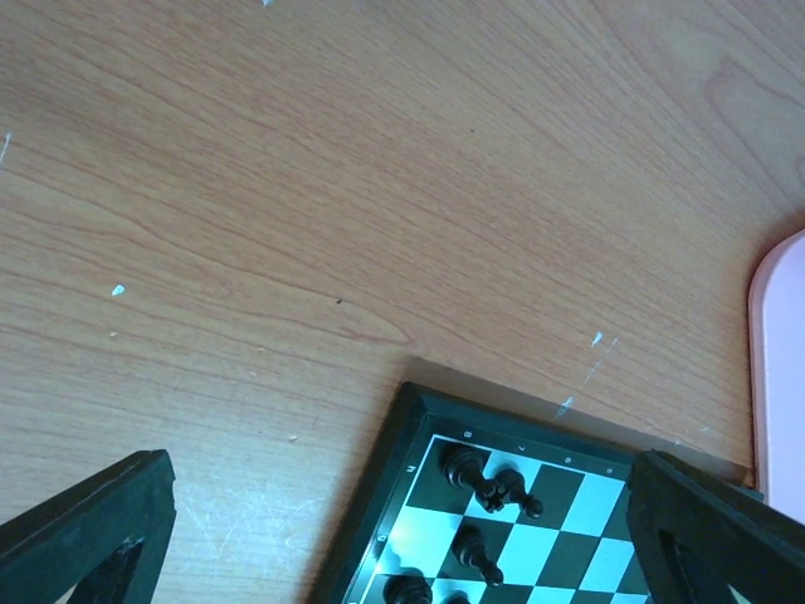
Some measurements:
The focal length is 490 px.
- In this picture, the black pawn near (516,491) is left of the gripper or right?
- Right.
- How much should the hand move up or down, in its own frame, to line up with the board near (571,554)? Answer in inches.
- 6.0 in down.
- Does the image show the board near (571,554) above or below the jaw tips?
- Below.
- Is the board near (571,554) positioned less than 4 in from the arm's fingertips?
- No.
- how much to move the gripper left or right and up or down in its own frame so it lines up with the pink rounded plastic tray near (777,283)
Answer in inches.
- 9.0 in to the right; 1.6 in down.
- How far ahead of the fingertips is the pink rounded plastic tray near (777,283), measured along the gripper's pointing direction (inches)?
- 7.9 in.
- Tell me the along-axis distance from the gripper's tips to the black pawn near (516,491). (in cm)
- 8.9 cm.
